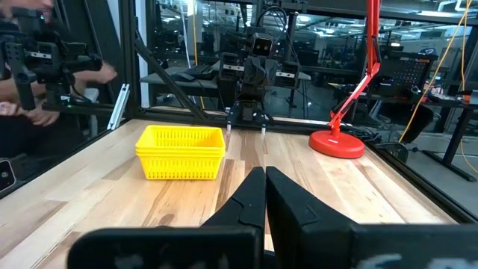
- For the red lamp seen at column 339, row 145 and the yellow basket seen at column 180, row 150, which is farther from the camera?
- The red lamp.
